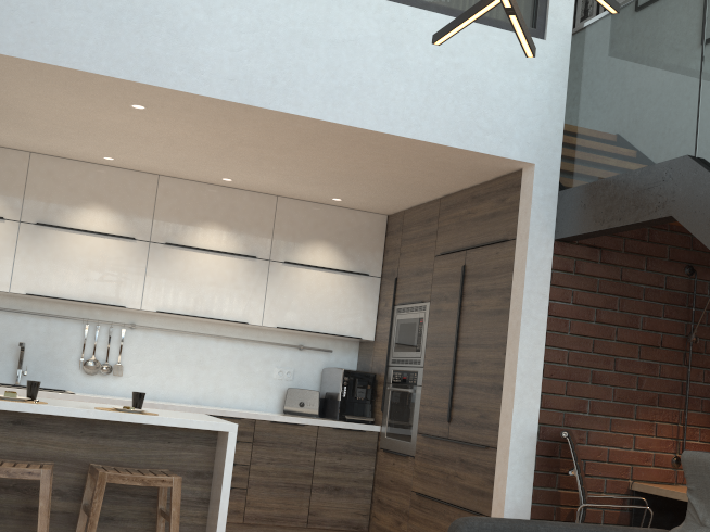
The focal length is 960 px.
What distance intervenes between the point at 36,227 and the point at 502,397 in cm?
325

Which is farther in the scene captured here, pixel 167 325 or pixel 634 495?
pixel 167 325

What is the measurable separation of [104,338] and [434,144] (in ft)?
9.67

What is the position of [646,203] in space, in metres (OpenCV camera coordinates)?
(1.37, -0.29, 4.56)

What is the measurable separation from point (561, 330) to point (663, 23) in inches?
65.2

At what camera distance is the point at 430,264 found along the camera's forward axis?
6.37 metres

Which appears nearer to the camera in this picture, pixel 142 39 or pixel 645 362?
pixel 142 39

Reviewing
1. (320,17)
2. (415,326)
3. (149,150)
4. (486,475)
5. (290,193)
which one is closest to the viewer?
(320,17)

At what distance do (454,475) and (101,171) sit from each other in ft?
10.1

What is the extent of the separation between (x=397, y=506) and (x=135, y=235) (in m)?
2.53

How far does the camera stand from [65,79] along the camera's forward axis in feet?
15.2

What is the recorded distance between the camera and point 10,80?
15.6 feet

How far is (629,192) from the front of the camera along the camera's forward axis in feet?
15.4

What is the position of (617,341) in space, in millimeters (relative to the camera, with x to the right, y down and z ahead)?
(1451, 419, 5378)

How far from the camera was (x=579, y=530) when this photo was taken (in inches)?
145

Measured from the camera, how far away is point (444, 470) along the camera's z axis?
18.8 ft

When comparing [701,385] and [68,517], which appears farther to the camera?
[701,385]

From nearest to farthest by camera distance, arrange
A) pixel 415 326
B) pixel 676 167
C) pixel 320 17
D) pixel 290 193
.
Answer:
pixel 676 167 → pixel 320 17 → pixel 290 193 → pixel 415 326

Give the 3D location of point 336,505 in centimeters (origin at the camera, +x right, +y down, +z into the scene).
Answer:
(-13, 165, 661)

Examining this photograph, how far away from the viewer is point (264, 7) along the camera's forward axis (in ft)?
15.8

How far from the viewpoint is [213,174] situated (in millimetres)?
6436

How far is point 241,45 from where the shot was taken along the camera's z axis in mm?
4746

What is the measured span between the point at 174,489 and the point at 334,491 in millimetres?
2499
